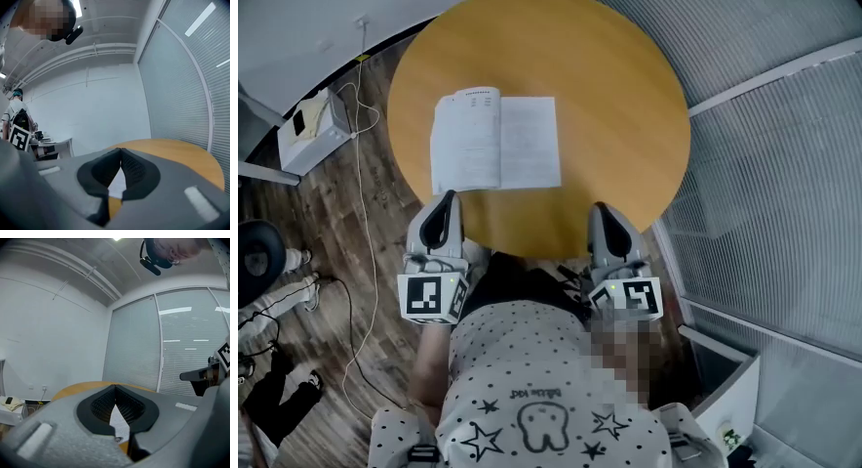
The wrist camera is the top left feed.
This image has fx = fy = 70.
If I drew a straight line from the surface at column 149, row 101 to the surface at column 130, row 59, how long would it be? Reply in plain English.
1.61 metres
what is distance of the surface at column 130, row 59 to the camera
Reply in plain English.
The surface at column 130, row 59 sits about 1.75 metres away.
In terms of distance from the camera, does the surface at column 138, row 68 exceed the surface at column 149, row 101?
Yes
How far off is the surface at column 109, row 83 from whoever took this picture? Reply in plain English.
Its depth is about 1.68 metres.
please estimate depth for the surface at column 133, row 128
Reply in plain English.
Roughly 1.57 metres from the viewpoint.
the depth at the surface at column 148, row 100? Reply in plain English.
1.25 metres or so.
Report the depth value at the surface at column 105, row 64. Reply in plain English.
1.75 metres from the camera.
